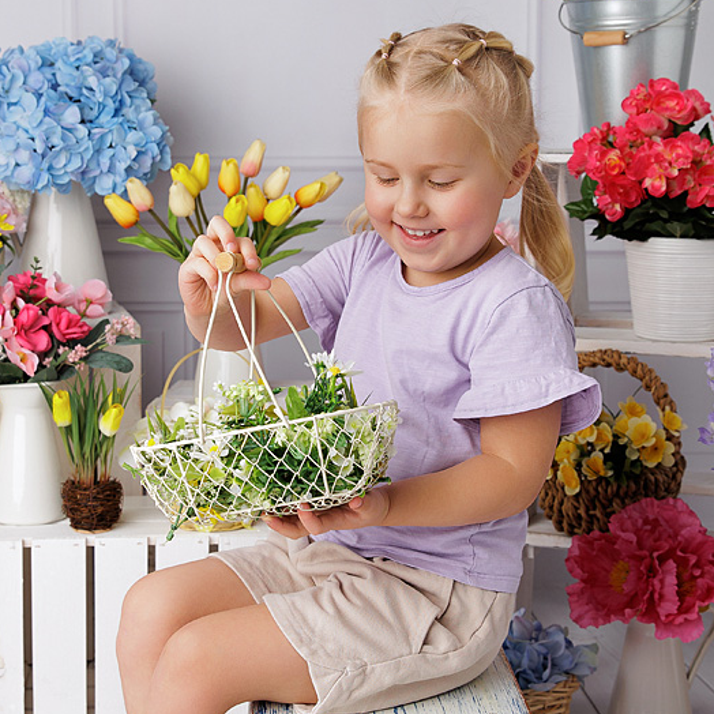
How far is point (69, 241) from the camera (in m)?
2.373
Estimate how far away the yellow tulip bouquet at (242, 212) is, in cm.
198.2
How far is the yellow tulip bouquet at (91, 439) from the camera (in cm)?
199.9
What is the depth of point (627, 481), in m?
2.104
